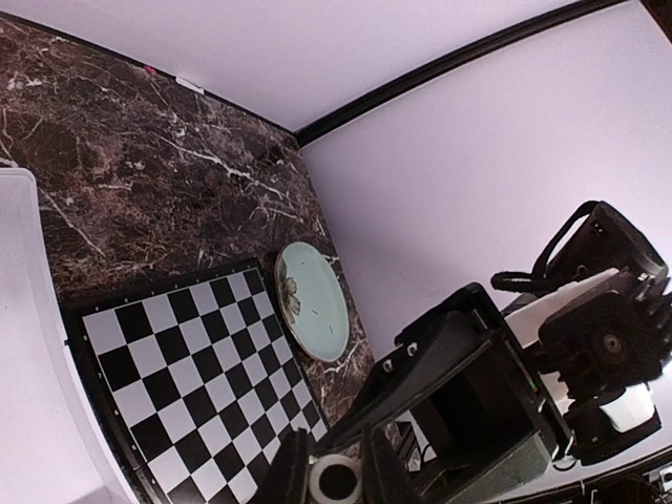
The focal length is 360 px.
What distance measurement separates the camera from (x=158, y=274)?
1.128 ft

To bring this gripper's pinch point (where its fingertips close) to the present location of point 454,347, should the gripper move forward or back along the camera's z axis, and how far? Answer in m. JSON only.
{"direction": "forward", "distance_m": 0.047}

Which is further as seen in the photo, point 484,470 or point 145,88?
point 145,88

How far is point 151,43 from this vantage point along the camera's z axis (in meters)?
0.415

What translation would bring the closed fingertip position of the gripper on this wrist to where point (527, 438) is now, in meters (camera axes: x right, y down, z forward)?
(0.082, 0.024, 0.030)

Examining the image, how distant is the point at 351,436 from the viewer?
0.116 meters

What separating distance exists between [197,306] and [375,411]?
0.278 meters

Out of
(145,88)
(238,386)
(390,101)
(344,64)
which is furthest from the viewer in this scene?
(390,101)

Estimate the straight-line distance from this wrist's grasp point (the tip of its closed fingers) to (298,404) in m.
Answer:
0.369

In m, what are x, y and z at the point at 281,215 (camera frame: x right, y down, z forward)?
(-0.077, -0.065, 0.611)

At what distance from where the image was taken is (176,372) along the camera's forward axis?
30.0 centimetres

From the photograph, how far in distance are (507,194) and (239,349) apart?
597 mm

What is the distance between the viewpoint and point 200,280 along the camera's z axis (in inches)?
14.61

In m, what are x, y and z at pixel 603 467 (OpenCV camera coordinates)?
(0.606, 0.469, 0.528)

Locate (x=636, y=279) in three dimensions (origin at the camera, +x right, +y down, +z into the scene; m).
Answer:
(0.093, 0.008, 0.080)

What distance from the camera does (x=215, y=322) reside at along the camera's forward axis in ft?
1.208

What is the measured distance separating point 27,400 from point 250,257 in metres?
0.345

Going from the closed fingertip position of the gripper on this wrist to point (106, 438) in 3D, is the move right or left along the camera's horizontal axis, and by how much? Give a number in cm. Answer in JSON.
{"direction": "left", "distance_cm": 17.8}

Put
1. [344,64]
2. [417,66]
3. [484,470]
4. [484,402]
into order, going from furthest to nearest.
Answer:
[417,66] → [344,64] → [484,402] → [484,470]

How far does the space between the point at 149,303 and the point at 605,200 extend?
795 mm

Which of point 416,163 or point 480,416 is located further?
point 416,163

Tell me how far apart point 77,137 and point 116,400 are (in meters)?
0.260

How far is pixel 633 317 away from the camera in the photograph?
7.9cm

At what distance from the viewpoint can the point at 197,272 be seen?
37.4cm

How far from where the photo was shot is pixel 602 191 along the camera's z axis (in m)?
0.579

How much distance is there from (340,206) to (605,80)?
0.694 metres

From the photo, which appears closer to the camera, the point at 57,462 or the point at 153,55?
the point at 57,462
